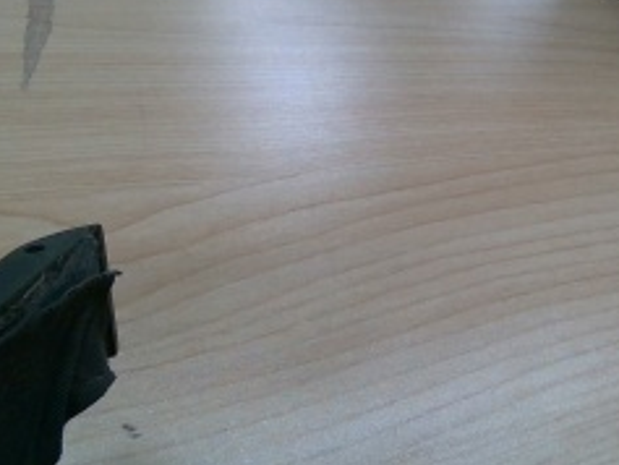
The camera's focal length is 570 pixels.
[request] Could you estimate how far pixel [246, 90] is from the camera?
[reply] It's roughly 8.0 in from the lens.
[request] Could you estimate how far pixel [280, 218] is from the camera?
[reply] It's roughly 6.4 in from the lens.
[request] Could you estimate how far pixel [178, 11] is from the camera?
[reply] It's roughly 9.2 in from the lens.
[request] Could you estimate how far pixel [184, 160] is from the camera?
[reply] It's roughly 6.8 in from the lens.
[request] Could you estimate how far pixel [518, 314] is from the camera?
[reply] It's roughly 5.8 in from the lens.
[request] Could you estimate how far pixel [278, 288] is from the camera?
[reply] It's roughly 5.7 in from the lens.
